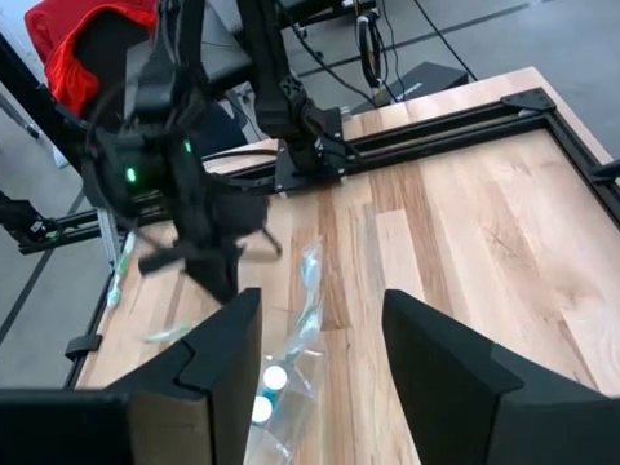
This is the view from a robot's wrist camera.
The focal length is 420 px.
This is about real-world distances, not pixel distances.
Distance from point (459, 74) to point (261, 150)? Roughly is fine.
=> Straight line: 146 centimeters.
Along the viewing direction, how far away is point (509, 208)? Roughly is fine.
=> It's about 57 centimeters away.
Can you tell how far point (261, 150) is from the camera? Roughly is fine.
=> I'd say 83 centimeters.
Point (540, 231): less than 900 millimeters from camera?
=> Yes.
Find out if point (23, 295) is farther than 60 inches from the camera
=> Yes.
